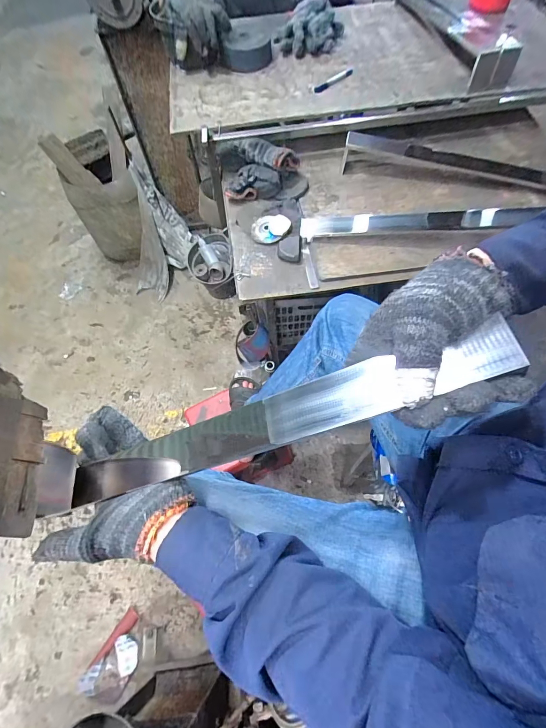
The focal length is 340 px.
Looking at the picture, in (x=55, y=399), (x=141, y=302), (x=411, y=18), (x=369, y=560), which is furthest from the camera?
(x=141, y=302)

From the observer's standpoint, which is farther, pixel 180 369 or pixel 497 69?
pixel 180 369

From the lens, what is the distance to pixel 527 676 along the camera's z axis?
0.607 ft

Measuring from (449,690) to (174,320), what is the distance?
4.775 ft

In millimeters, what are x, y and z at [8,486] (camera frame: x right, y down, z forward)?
(-203, 95, 259)

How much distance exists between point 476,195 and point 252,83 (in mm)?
649

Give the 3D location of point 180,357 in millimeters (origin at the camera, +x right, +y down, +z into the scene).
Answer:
(-383, -24, 1402)

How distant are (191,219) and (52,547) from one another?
1.718 m

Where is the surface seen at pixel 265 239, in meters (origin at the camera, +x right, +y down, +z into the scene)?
(-0.018, -0.289, 0.805)

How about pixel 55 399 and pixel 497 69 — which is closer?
pixel 497 69

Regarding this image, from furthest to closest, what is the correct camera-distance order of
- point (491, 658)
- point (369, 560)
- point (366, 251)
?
1. point (366, 251)
2. point (369, 560)
3. point (491, 658)

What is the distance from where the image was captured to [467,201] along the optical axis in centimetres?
81.9

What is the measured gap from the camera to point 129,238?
1.517m

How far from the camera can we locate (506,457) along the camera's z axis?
0.918 feet

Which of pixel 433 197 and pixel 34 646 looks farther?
pixel 34 646

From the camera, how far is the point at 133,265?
1.612m

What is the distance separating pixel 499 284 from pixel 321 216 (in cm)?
64.4

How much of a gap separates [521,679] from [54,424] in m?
1.490

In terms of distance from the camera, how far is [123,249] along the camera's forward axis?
5.102ft

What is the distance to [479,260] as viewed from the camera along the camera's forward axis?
10.40 inches

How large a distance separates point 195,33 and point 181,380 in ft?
3.364

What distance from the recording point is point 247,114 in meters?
0.867

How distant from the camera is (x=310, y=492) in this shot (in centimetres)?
113.2
